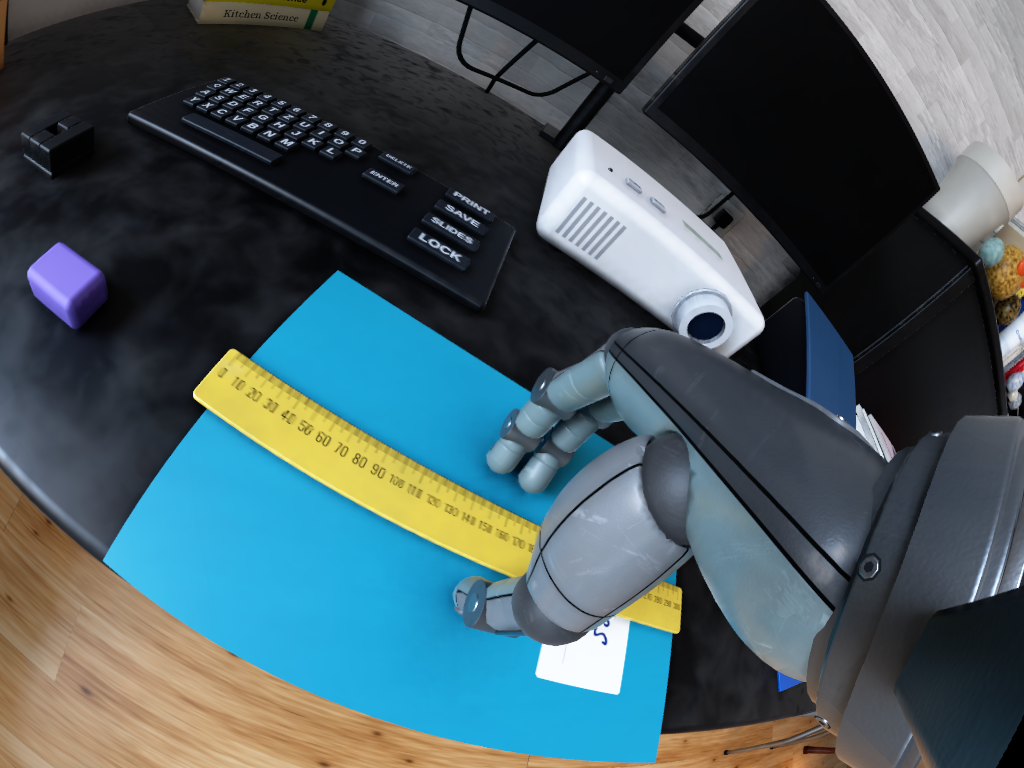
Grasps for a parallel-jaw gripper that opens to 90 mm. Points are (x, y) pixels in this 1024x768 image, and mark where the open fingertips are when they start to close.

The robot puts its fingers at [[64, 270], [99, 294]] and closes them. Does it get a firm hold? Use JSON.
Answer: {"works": false, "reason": "too_narrow"}

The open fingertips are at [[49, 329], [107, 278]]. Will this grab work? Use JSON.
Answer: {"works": true}

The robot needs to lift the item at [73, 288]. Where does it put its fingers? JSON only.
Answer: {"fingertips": [[38, 326], [99, 265]]}

